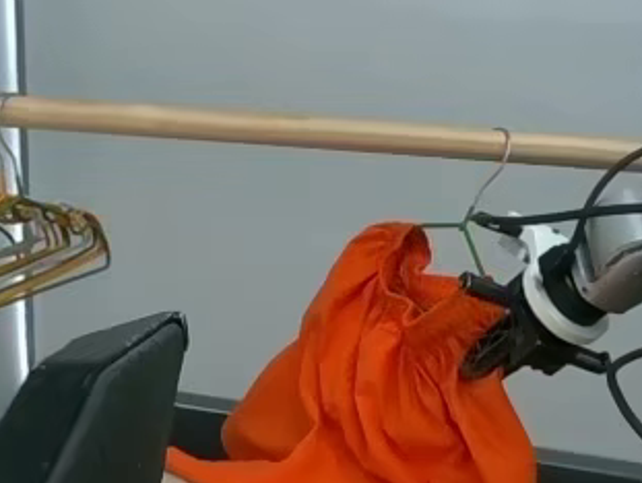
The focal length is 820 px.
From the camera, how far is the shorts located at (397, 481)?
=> About 609 mm.
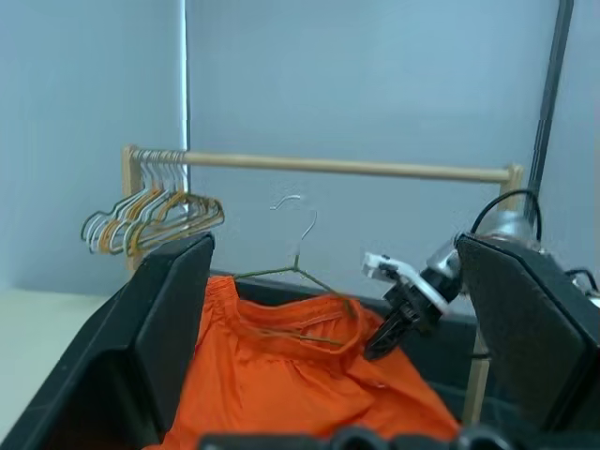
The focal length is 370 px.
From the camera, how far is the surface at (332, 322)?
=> About 487 mm.
